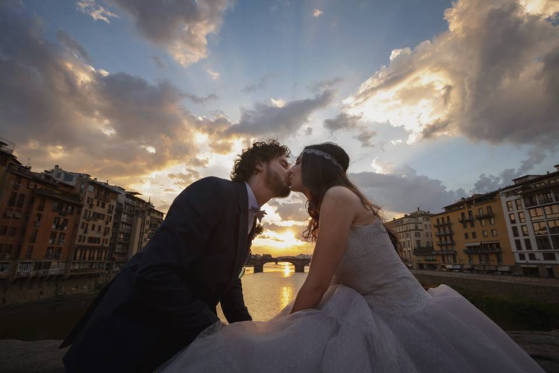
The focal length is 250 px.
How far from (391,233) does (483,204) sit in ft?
202

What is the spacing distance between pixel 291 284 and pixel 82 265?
41475 mm

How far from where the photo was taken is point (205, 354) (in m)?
1.40

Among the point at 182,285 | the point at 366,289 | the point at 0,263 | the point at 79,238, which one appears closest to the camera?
the point at 182,285

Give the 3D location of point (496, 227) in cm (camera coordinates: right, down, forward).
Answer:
(4152, 775, 4712)

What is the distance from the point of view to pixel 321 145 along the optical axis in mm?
2920

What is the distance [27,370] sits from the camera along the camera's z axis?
2094 mm

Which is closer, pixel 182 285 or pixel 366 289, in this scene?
pixel 182 285

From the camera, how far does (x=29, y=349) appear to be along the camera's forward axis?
108 inches

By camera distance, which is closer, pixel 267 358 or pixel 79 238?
pixel 267 358

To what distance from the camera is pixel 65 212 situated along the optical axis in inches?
1358

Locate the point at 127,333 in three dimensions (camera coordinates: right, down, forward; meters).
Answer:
(-0.98, 0.94, 1.59)

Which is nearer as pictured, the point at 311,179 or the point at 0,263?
the point at 311,179

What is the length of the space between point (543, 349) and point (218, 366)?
3.50 m

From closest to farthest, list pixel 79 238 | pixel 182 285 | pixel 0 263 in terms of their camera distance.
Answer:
pixel 182 285 < pixel 0 263 < pixel 79 238

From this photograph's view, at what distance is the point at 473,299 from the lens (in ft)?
88.9

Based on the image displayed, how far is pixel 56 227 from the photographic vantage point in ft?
109

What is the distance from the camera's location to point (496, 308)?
24484 millimetres

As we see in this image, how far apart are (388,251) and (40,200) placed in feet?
140

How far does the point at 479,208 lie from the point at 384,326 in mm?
63350

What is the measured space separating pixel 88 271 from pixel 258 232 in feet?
152

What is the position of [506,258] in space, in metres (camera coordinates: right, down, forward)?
(41.13, 13.01, 44.53)

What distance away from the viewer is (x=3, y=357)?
234 cm
